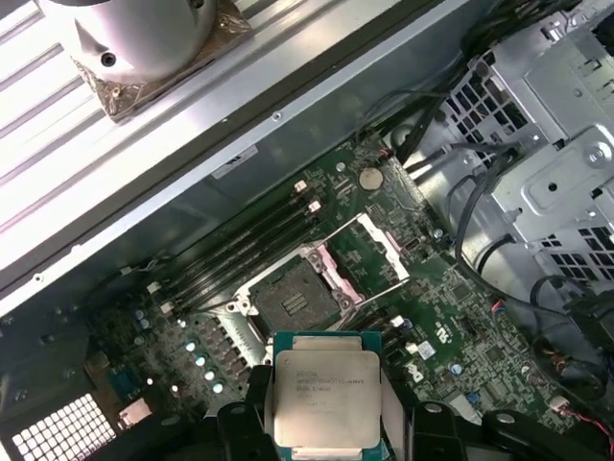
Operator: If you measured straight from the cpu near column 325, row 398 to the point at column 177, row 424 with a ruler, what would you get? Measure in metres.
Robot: 0.068 metres
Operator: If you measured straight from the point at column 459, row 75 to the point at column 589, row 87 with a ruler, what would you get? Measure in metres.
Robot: 0.091 metres
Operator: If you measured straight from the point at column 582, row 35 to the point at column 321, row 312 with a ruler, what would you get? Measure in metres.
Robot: 0.270 metres
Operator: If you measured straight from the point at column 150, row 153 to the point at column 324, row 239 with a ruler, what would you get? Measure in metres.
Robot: 0.186 metres
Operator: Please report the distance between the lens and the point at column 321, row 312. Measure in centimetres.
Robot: 31.9 centimetres
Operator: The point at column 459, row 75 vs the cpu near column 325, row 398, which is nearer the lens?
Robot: the cpu near column 325, row 398
